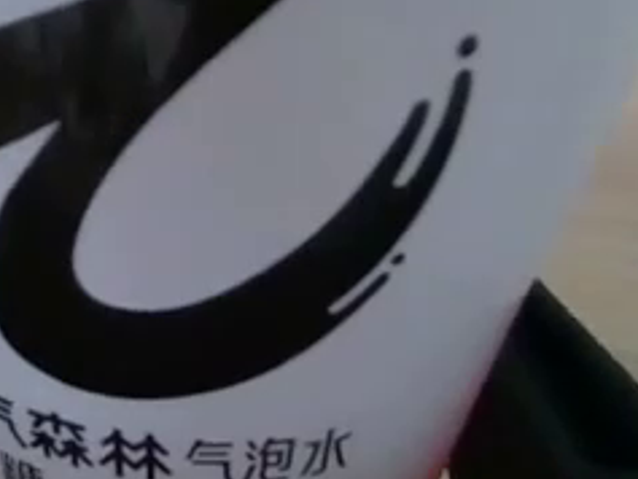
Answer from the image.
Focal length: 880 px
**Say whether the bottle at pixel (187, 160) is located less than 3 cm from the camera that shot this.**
no

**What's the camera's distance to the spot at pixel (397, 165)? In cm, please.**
6.2 cm, roughly.

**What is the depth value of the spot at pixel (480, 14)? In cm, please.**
5.7 cm or so.

